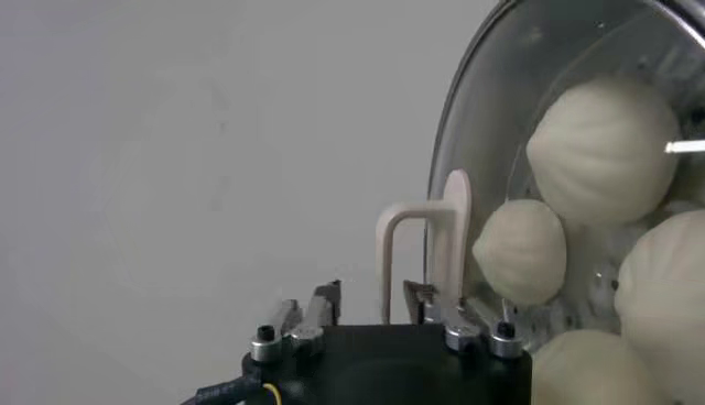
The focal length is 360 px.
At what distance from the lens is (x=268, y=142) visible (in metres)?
0.485

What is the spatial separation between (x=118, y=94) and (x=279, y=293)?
34.5 centimetres

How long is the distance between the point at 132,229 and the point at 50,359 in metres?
0.224

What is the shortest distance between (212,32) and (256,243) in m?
0.286

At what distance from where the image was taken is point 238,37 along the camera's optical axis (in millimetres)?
473

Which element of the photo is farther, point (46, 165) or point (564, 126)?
point (46, 165)

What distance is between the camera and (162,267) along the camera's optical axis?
19.60 inches

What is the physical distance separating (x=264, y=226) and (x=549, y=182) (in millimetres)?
373

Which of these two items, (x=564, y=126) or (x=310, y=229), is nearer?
(x=564, y=126)

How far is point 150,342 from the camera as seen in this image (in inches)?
19.83

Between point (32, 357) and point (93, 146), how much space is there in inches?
12.25

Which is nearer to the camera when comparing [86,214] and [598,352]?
[598,352]

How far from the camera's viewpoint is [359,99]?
0.486 metres

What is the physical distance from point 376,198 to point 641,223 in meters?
0.333

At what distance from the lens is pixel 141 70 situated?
0.477 meters

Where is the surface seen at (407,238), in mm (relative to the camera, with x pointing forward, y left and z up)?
(505, -71, -45)

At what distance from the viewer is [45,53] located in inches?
18.65

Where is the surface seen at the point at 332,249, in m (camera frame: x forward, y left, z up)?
(0.499, 0.033, -0.060)

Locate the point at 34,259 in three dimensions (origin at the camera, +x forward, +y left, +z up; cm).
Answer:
(50.0, 44.8, -7.4)

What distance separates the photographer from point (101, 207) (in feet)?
1.620

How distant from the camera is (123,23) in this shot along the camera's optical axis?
0.471 m
